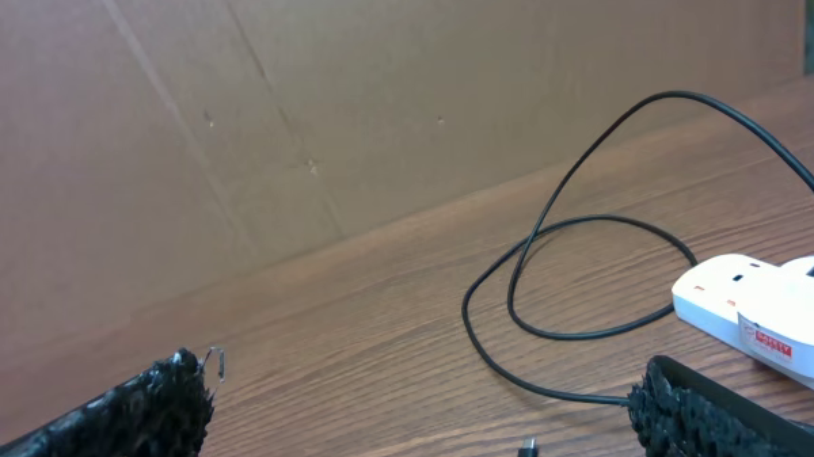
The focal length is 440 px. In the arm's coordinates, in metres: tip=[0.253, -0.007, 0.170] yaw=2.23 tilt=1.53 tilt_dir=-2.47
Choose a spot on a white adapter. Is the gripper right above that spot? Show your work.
White adapter: at (791, 318)
Spot straight below the gripper: below the picture
Gap right in the picture ≈ 0.148 m
Gap up in the picture ≈ 0.109 m
Picture right, in the arm's axes = (cos(yaw), sin(yaw)) = (cos(2.23), sin(2.23)) = (-0.612, 0.790)
Picture up, in the arm's axes = (-sin(yaw), cos(yaw)) = (-0.790, -0.612)
Move = gap right × picture right + gap up × picture up = 0.148 × (-0.612, 0.790) + 0.109 × (-0.790, -0.612) = (-0.177, 0.050) m
Target = tip + move = (0.253, -0.007) + (-0.177, 0.050) = (0.076, 0.043) m
Length of the move = √((-0.177)² + 0.050²) = 0.184 m
Lined up (within 0.02 m)? 0.184 ≥ 0.02, so no
